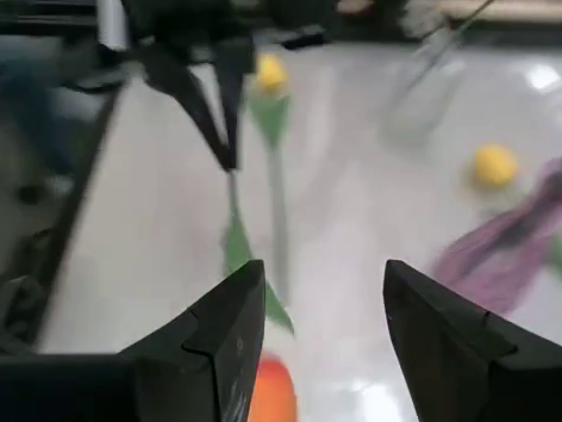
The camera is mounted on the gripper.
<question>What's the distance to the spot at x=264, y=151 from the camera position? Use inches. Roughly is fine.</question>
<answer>16 in</answer>
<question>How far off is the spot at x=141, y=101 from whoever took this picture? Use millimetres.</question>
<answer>455 mm</answer>
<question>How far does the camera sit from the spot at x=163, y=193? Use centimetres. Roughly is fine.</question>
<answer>37 cm</answer>
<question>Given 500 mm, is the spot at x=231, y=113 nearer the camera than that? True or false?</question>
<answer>True</answer>
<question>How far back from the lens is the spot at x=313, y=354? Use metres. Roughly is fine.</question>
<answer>0.29 m</answer>
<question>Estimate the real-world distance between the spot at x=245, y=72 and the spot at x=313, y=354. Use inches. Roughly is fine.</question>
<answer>8 in</answer>
